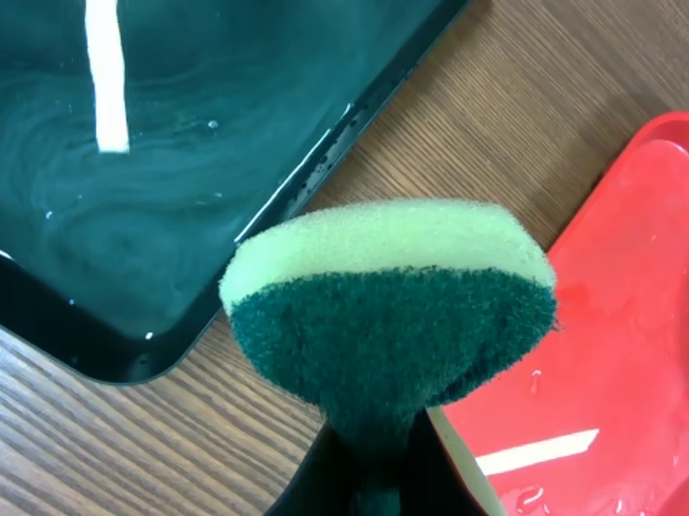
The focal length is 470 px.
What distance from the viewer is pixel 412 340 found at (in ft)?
0.221

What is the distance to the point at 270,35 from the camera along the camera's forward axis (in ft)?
0.706

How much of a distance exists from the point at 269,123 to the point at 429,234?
0.561 ft

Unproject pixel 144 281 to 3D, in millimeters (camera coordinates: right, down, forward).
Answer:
(-88, 10, 212)

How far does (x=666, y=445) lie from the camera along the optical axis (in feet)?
0.958

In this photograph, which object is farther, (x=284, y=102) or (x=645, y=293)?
(x=645, y=293)

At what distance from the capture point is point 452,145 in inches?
9.56

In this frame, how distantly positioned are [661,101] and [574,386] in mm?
184

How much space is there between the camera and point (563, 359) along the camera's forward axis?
0.267 metres

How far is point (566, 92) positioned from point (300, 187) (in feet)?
0.537

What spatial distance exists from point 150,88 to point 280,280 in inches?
6.99

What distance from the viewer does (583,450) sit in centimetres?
27.7

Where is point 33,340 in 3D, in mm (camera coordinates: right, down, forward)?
(-108, 29, 170)

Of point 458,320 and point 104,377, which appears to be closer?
point 458,320

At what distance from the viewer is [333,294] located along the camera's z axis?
6.4cm

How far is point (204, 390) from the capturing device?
8.85 inches

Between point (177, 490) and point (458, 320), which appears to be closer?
point (458, 320)

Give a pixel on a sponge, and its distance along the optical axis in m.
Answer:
[388, 310], 0.065 m
